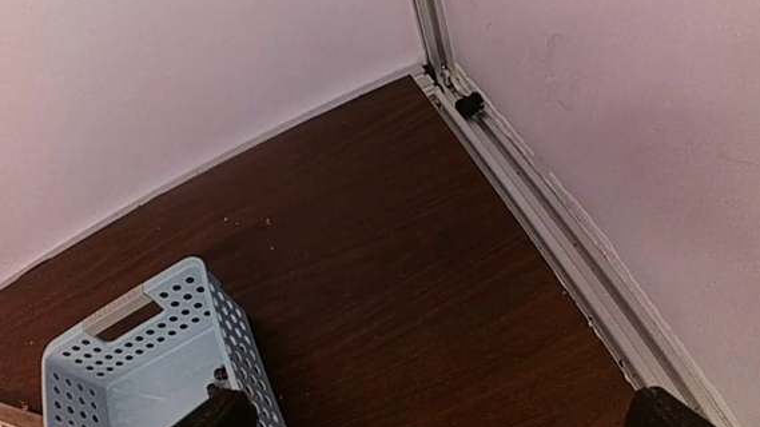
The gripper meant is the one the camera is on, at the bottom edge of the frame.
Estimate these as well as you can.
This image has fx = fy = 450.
Query: Does the end effector need a leftward or rightward shift to align with the basket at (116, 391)?
Result: Left.
Query: on the wrist cam picture how far up or down is the basket from where the fingers aim
A rough figure will do.
Result: Down by 243 mm.
Query: How much approach distance remains between the fingertips and the basket? A rough figure will do.
Result: Around 167 mm.
